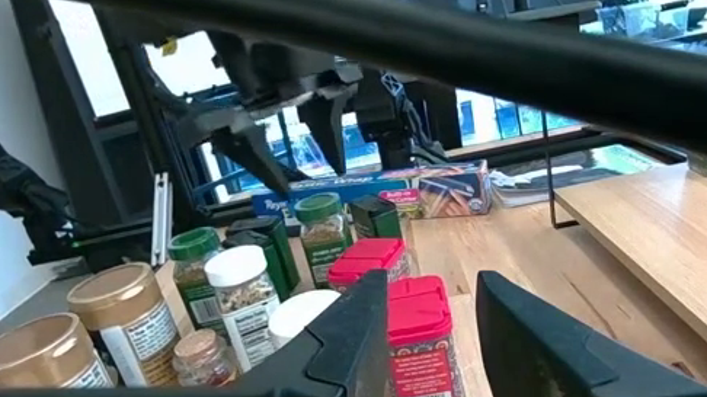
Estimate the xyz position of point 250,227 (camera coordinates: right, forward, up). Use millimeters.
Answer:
(-106, 502, -31)

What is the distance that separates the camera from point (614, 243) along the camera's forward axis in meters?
0.375

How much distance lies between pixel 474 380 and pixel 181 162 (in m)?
0.613

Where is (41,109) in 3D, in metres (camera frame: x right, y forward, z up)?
(-1.594, 2.548, 0.454)

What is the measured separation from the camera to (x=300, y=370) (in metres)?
0.062

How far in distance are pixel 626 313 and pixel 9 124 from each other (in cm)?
281.3

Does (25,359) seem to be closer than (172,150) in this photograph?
Yes

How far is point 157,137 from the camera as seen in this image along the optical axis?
0.759 m

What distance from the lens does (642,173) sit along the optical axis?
0.490 m

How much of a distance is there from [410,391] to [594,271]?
0.239 m

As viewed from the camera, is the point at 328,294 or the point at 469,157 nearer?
the point at 328,294

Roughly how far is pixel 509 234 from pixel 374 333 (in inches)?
19.01

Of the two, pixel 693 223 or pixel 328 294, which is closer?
pixel 328 294

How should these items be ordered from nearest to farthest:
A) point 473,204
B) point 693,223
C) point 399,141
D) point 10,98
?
1. point 693,223
2. point 473,204
3. point 399,141
4. point 10,98

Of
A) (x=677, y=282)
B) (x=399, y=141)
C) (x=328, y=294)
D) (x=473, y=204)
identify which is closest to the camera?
(x=328, y=294)

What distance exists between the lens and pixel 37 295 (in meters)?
2.979

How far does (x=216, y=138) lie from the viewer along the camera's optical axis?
0.391 metres

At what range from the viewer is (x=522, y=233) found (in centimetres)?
52.3

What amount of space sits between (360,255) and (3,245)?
318.9cm

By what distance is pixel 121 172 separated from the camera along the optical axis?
2.598 m

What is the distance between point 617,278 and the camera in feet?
1.308

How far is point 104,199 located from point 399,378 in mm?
2669

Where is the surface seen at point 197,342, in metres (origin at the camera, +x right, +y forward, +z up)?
(-0.113, 0.350, -0.105)
